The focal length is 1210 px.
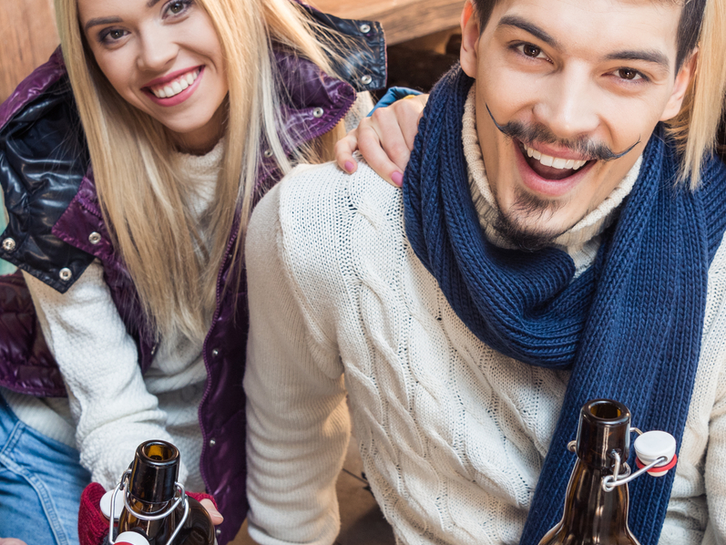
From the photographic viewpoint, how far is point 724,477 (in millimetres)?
1593

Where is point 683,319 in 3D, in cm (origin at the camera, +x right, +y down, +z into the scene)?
(40, 6, 151)

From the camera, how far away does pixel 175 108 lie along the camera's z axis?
6.83ft

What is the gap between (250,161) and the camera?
6.85 ft

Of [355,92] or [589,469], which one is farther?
[355,92]

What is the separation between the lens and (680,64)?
1.51m

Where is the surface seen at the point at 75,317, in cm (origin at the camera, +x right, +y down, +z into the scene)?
(-50, 8, 210)

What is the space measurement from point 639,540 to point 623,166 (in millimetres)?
485

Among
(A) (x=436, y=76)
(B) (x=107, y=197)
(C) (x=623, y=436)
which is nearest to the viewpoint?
(C) (x=623, y=436)

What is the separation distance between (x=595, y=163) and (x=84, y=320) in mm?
997

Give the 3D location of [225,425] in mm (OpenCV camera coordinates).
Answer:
(-244, 271, 2138)

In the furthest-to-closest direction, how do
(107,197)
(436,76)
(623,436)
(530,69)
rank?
(436,76) → (107,197) → (530,69) → (623,436)

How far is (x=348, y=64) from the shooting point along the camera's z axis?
2.27 meters

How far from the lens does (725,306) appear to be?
156 centimetres

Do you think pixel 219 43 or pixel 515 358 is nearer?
pixel 515 358

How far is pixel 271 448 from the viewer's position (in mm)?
2032

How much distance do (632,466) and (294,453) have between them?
67 centimetres

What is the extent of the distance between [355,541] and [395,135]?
0.99 m

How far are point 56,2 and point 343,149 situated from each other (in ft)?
2.09

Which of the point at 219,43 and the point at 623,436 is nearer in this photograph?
the point at 623,436

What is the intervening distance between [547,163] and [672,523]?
1.91 ft

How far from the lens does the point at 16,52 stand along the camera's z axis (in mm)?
3241

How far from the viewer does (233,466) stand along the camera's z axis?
2.18 meters
